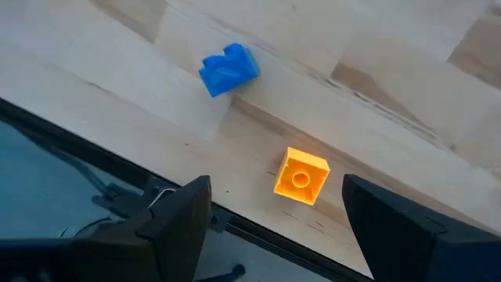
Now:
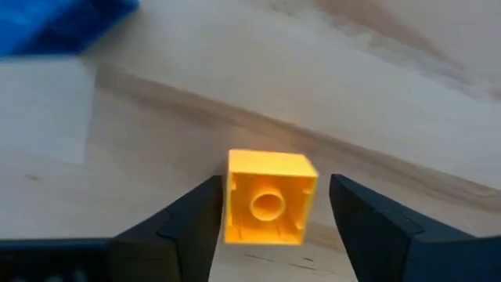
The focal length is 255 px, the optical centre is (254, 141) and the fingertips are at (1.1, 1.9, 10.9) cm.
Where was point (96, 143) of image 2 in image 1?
[221, 133]
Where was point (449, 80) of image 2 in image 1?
[422, 134]
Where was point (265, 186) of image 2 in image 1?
[302, 169]
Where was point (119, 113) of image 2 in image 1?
[237, 120]
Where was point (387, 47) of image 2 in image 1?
[384, 111]
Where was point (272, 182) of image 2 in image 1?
[306, 167]
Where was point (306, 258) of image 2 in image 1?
[317, 222]
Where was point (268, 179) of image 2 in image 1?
[304, 166]
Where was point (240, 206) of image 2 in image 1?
[287, 176]
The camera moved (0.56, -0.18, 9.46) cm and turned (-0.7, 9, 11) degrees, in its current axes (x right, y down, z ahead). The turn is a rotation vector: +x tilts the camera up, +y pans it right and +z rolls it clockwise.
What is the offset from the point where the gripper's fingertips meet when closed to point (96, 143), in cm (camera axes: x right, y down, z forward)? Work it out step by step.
Same point in image 1: (221, 133)
Lens distortion: small
Corrected for the turn = (221, 133) rotated by (0.7, -9, -11) degrees = (178, 140)
Parallax in x = 178 - 96 = 82 px
Pixels from centre = 178 - 254 = -76 px
Depth = (focal length * move right - pixels from centre * move ahead) / parallax = (255 * 0.56 - (-76) * 9.46) / 82 = (142.8 - (-718.96)) / 82 = 861.76 / 82 = 10.5 cm
Right of the camera = (x - centre x) * depth / focal length = (96 - 254) * 10.5 / 255 = -6.5 cm
Down from the camera = (y - centre y) * depth / focal length = (143 - 141) * 10.5 / 255 = 0.1 cm
From the fingertips = (right, down, depth) - fingertips = (-6.5, 0.1, 10.5) - (1.1, 1.9, 10.9) = (-7.6, -1.8, -0.4) cm
Between the fingers? no
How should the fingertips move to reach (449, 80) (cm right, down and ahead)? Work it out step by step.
Same point in image 1: (422, 134)
Lens distortion: small
Corrected for the turn = (422, 134) rotated by (0.7, -9, -11) degrees = (366, 106)
Parallax in x = 366 - 449 = -83 px
Pixels from centre = 366 - 254 = 112 px
Depth = (focal length * move right - pixels from centre * move ahead) / parallax = (255 * 0.56 - 112 * 9.46) / (-83) = (142.8 - 1059.52) / (-83) = -916.72 / (-83) = 11.0 cm
Right of the camera: about 8.6 cm
Down from the camera: about -2.7 cm
From the fingertips = (right, down, depth) - fingertips = (8.6, -2.7, 11.0) - (1.1, 1.9, 10.9) = (7.5, -4.6, 0.1) cm
Between the fingers? no
